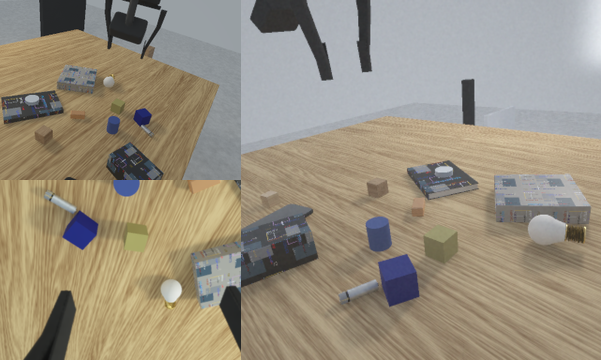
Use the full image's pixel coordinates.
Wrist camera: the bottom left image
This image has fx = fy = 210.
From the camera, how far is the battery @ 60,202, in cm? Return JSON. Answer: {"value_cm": 33.1}
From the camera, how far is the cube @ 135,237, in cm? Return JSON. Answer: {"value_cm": 34.8}
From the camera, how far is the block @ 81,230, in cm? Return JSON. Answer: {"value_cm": 33.5}
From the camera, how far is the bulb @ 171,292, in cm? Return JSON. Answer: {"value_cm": 42.9}
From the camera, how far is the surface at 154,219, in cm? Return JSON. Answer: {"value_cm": 36.6}
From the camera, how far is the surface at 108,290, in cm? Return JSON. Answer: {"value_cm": 48.2}
